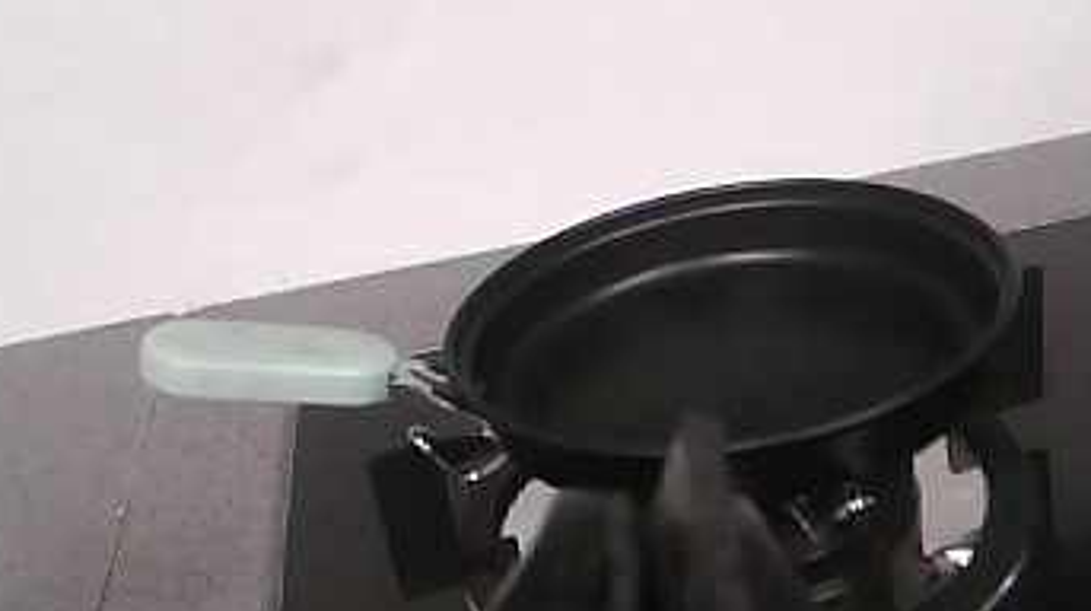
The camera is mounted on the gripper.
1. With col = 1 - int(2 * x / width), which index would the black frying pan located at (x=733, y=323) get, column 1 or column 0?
Column 0.
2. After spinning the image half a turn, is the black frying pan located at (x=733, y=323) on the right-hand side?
No.
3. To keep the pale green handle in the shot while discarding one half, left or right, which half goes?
Right.
